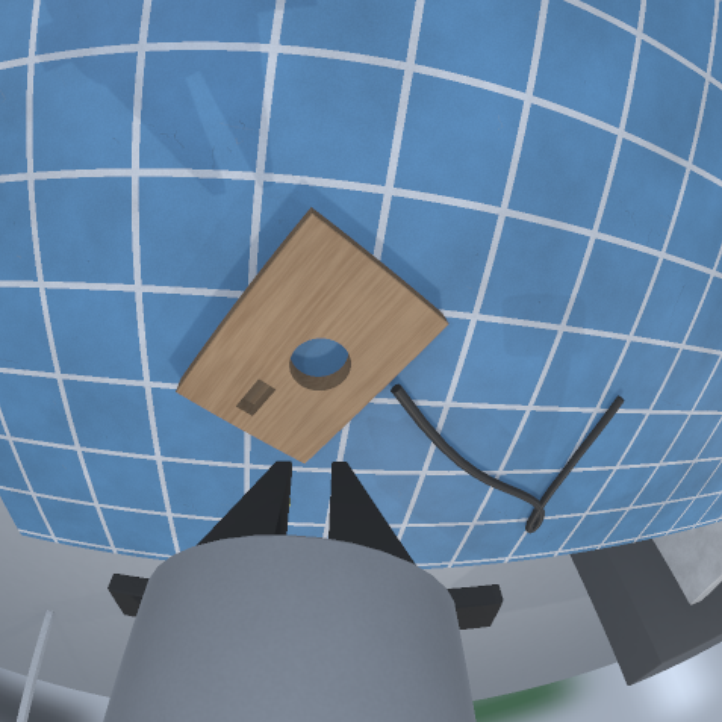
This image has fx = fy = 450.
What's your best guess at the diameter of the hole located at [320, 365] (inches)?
Approx. 1.1 inches
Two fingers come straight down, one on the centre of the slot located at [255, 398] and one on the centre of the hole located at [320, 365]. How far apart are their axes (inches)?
Approx. 1.4 inches
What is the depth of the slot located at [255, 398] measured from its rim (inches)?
Approx. 0.4 inches
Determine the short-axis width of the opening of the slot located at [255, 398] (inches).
Approx. 0.4 inches
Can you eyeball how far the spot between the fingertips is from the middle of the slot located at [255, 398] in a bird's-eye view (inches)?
Approx. 1.2 inches
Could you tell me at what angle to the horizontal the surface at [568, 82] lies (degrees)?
Approx. 0°
